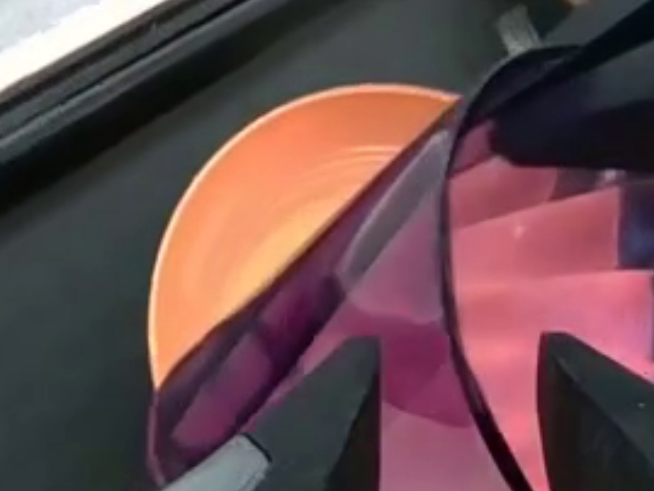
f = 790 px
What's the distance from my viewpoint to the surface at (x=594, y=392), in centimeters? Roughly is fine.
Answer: 8 centimeters
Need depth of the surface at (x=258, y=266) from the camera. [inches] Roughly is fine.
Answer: 15 inches
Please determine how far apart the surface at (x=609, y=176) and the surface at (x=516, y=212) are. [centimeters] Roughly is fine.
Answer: 2 centimeters
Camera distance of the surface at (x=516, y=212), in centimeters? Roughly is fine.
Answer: 15 centimeters
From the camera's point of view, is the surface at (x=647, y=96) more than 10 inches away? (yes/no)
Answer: No
